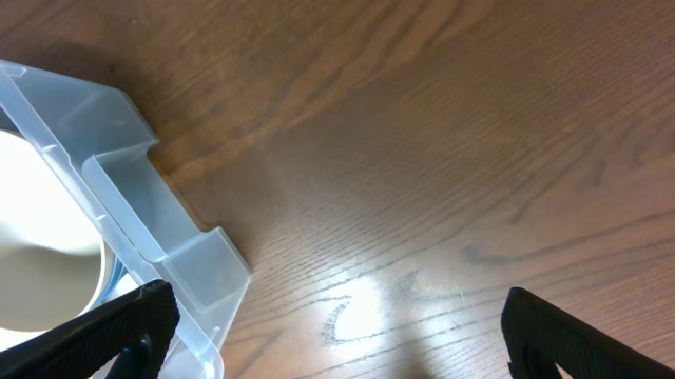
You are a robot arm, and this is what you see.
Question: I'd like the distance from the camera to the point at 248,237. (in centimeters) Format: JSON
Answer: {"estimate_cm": 34.6}

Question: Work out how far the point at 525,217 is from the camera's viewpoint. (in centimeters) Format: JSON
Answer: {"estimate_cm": 31.5}

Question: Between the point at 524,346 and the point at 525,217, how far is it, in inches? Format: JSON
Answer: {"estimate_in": 10.5}

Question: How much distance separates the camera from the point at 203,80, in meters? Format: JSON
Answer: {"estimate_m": 0.316}

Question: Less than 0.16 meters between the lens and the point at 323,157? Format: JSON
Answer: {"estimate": false}

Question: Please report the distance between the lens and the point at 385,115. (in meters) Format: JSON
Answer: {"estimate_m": 0.308}

